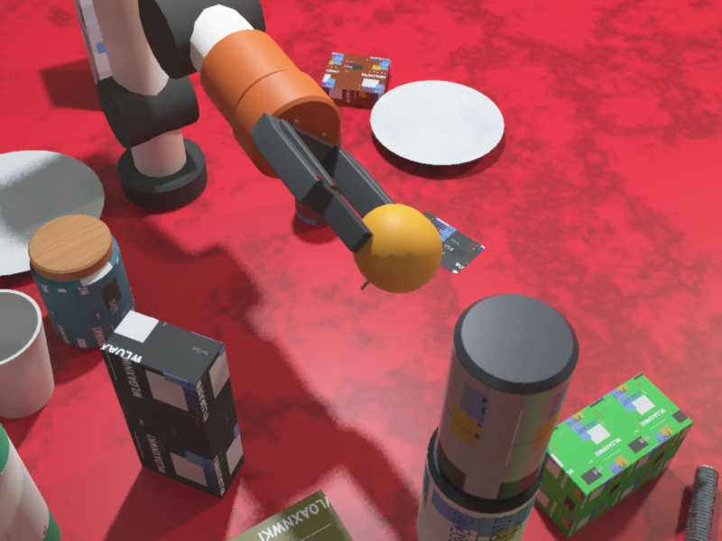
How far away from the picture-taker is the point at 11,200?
995 mm

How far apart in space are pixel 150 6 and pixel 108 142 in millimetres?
384

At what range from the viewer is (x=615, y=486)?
0.713m

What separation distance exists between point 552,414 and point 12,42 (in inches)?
41.01

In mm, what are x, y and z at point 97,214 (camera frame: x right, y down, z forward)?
(-296, -63, 961)

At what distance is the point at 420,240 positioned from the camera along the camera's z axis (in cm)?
56.2

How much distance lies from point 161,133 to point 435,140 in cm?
34.3

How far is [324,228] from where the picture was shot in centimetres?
97.8

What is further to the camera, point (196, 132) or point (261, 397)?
point (196, 132)

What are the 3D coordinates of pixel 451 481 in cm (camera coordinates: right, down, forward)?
(5.5, 12.8, 52.1)

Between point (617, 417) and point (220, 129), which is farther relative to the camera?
point (220, 129)

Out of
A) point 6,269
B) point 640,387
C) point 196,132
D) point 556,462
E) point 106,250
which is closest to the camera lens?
point 556,462

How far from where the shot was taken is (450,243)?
963 millimetres

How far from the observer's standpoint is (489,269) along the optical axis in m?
0.940

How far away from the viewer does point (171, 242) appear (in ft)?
3.150

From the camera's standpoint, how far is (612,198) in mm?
1017

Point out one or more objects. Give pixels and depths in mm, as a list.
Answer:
- plate (437, 123): 1101 mm

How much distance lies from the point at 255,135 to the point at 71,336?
351mm
